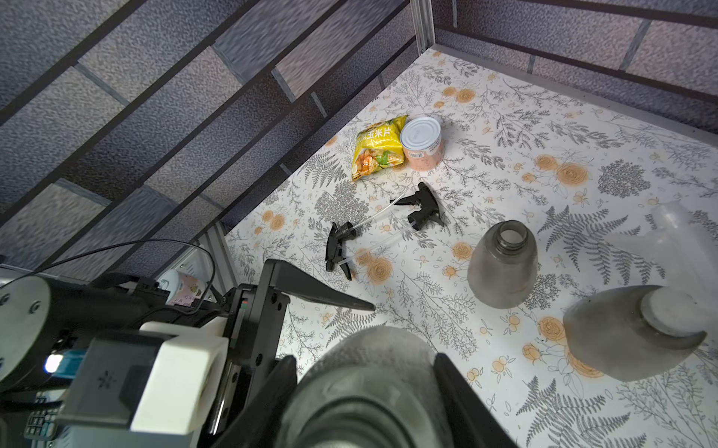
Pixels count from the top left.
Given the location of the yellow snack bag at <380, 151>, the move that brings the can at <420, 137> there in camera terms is 0.070m left, 0.012m down and 0.045m forward.
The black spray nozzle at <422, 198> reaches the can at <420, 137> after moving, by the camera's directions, 0.004m left, 0.105m up and 0.005m forward.
